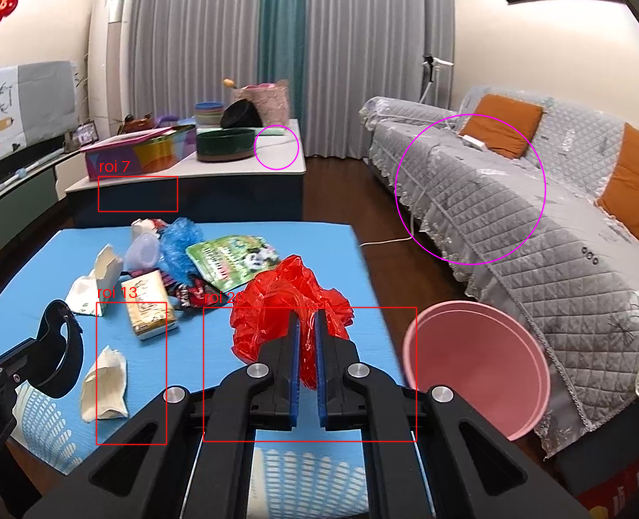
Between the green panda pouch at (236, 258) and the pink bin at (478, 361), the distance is 46 centimeters.
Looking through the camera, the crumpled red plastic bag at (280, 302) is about 14 centimeters away.
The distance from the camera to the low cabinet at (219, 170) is 47 centimeters.
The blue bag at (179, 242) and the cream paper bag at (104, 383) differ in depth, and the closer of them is the cream paper bag.
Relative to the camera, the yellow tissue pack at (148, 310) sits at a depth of 26 centimeters.
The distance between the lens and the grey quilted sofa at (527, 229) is 49 centimeters.
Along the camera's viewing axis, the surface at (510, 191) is 55 centimeters out.
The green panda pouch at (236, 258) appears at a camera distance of 38 centimeters.
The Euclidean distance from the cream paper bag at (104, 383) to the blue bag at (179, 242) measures 24 centimeters.
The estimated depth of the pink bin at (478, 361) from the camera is 41 centimeters.
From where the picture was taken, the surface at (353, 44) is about 169 centimeters away.
